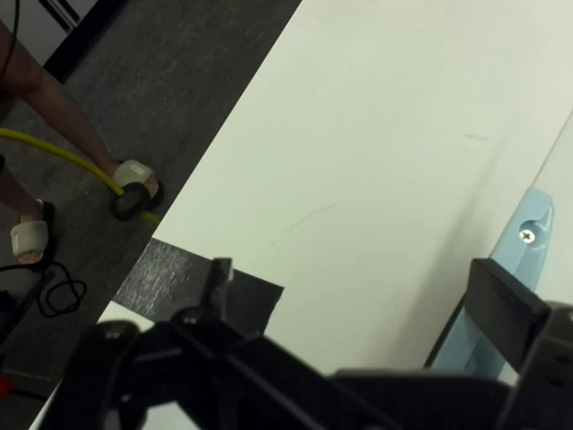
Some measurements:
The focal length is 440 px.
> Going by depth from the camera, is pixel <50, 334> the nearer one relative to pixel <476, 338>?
Nope.
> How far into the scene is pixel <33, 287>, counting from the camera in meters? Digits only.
1.30
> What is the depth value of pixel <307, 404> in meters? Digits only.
0.08
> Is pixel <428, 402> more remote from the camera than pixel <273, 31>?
Nope.
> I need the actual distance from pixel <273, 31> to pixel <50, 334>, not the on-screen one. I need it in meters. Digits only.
1.20
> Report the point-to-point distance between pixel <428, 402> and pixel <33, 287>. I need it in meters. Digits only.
1.47
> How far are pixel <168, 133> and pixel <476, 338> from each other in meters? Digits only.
1.40
